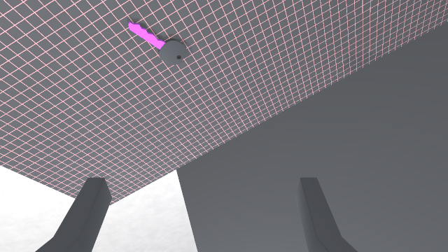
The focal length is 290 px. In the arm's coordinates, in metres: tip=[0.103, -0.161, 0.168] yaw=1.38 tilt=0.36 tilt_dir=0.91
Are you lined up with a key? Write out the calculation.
Key: pixel (164, 47)
Going straight down, the gripper lands at: (154, 39)
Error right in the picture ≈ 0.006 m
Error up in the picture ≈ -0.009 m
Picture right, in the arm's axes = (cos(yaw), sin(yaw)) = (cos(1.38), sin(1.38)) = (0.190, 0.982)
Picture up, in the arm's axes = (-sin(yaw), cos(yaw)) = (-0.982, 0.190)
Move = error right × picture right + error up × picture up = 0.006 × (0.190, 0.982) + (-0.009) × (-0.982, 0.190) = (0.010, 0.004) m
Goal = tip + move = (0.103, -0.161) + (0.010, 0.004) = (0.113, -0.157) m
Length of the move = √(0.010² + 0.004²) = 0.011 m
Lined up (within 0.02 m)? 0.011 < 0.02, so yes
